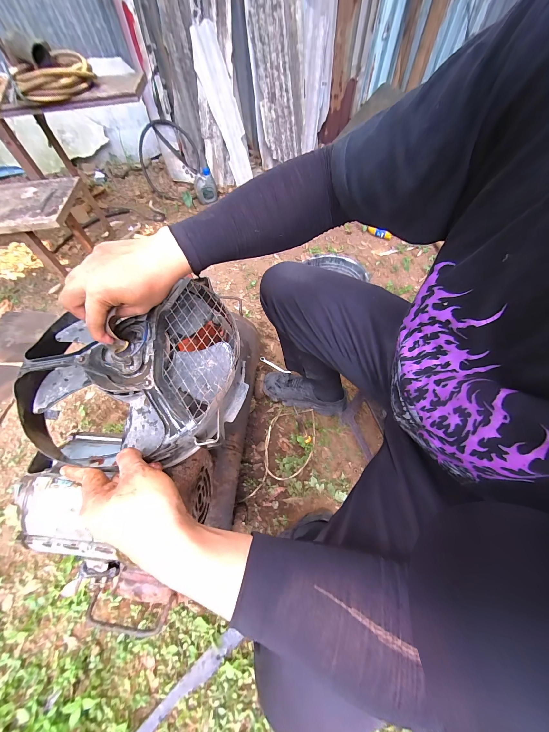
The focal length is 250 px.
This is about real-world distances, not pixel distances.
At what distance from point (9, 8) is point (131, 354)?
6.706 ft

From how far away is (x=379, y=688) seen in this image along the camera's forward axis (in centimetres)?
17.6

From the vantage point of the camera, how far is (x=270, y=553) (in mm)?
223

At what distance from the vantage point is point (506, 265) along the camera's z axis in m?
0.200

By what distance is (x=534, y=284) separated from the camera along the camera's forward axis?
186 mm

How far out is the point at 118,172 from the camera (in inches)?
68.62

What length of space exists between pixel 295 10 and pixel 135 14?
713 mm

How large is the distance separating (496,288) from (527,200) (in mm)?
62

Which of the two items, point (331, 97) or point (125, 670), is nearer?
point (125, 670)

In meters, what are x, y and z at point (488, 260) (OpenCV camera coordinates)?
(0.178, -0.088, 0.212)

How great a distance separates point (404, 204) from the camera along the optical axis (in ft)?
0.891

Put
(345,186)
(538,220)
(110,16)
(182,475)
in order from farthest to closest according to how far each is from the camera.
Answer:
(110,16)
(182,475)
(345,186)
(538,220)

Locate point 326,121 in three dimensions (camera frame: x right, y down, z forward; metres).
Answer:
(0.318, -1.483, 1.545)

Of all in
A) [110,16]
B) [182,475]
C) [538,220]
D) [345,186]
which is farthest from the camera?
[110,16]

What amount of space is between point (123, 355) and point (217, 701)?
0.744 metres

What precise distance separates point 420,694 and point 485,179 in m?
0.380

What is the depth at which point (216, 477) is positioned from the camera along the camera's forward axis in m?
0.556

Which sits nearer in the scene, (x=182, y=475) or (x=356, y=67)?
(x=182, y=475)

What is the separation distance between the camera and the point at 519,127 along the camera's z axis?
0.174 meters

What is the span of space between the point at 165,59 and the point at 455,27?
135.9 centimetres

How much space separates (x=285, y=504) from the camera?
74.2cm

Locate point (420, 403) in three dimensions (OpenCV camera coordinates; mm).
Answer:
(172, 45, 300)

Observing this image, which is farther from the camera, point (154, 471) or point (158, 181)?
point (158, 181)
